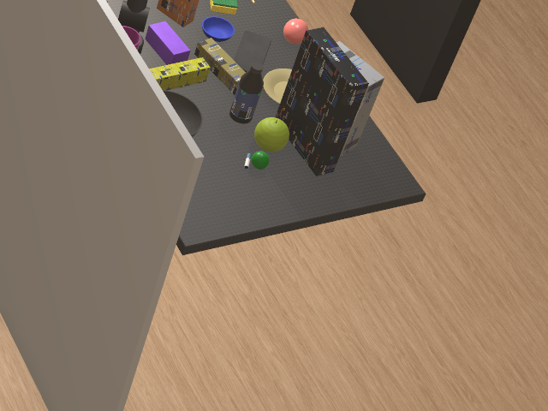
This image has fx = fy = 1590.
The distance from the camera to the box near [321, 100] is 3.6 m.
